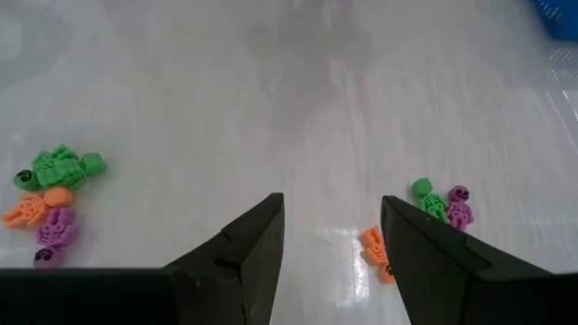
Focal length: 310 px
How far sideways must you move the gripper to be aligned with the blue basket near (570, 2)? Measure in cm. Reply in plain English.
The side-to-side move that centers the gripper on the blue basket is 24.4 cm right.
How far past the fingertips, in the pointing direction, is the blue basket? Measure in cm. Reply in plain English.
Counting only the direction the gripper points, the blue basket is ahead of the jaw tips by 23.1 cm.
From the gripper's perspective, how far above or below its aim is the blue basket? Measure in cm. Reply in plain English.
In the wrist view, the vertical jog that puts the tool tip in line with the blue basket is 8.8 cm up.
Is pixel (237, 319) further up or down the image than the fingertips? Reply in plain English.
Pixel (237, 319) is further down in the image.
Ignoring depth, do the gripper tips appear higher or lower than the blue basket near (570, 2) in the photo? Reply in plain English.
The gripper tips are lower in the photo.
